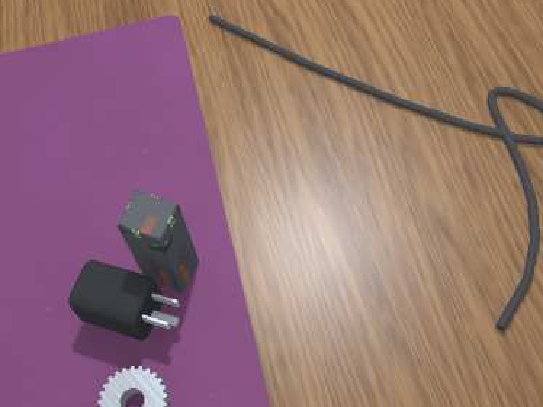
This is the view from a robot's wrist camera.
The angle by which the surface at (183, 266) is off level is 90 deg.
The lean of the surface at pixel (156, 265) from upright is 0 deg.
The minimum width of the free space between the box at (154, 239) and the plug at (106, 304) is 0.5 cm.
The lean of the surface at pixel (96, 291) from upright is 90 deg.
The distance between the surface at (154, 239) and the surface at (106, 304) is 5.0 cm.
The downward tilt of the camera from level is 60 deg.
